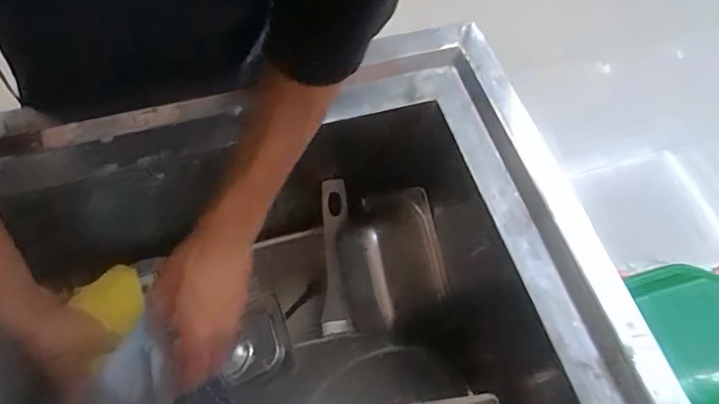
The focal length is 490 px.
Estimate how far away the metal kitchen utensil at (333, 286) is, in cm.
63.7
